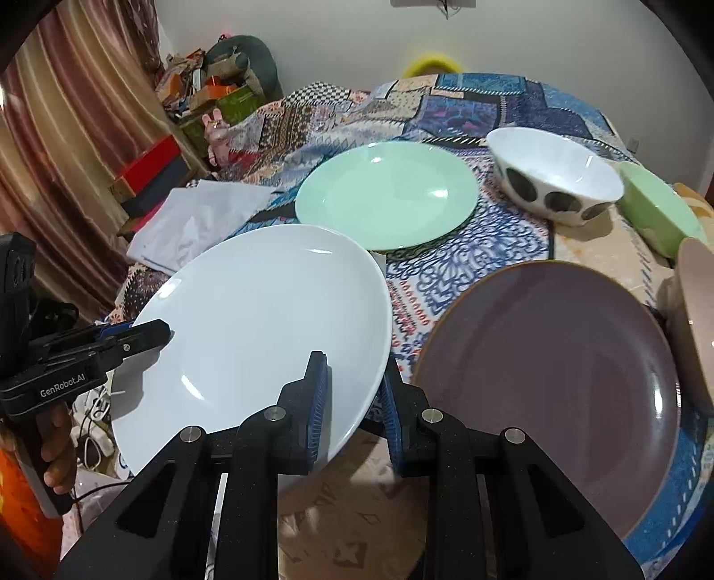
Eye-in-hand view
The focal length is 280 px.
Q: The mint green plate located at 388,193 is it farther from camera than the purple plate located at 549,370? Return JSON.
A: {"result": true}
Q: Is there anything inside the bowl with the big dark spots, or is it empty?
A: It looks empty
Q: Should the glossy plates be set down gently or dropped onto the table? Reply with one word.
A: Gently
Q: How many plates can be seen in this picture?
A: There are three plates.
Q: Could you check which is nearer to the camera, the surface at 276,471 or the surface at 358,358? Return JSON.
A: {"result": "surface at 276,471"}
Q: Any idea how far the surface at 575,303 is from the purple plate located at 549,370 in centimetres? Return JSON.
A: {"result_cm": 5.0}
